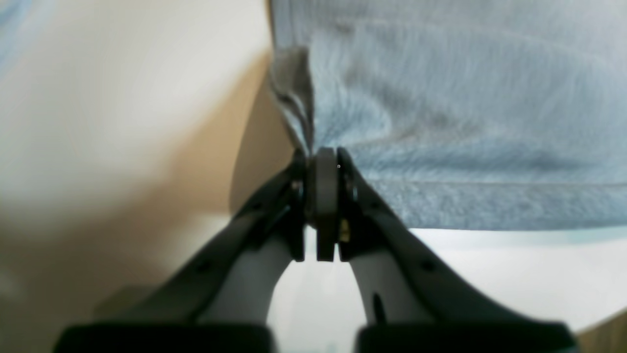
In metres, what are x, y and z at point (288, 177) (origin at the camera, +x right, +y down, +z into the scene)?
(-0.012, -0.001, 0.102)

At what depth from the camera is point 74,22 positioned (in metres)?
0.181

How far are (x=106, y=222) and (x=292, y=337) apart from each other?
14.7 cm

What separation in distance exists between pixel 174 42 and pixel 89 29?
5.6 centimetres

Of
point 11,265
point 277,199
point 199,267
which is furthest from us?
point 11,265

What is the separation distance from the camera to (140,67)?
0.607ft

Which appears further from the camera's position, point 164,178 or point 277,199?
point 164,178

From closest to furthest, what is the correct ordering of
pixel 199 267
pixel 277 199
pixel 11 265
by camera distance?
1. pixel 199 267
2. pixel 277 199
3. pixel 11 265

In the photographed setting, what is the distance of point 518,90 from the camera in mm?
201

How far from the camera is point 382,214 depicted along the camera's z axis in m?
0.083

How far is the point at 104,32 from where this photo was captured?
0.183 metres

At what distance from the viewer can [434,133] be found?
18.3 cm

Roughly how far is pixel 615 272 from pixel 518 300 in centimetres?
10.5

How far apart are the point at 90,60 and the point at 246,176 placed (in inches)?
5.23

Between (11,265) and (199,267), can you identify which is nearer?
(199,267)

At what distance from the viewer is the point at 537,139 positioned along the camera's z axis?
0.658ft

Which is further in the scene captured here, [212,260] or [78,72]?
[78,72]

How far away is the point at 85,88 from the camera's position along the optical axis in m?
0.179

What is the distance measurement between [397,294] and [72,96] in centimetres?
23.2

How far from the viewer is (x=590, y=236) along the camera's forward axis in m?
0.231

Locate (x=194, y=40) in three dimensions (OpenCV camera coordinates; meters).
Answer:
(-0.090, -0.100, 0.192)

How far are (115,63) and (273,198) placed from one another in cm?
17.8

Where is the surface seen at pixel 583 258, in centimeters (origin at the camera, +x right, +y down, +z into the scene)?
(23.2, 6.9, 22.9)
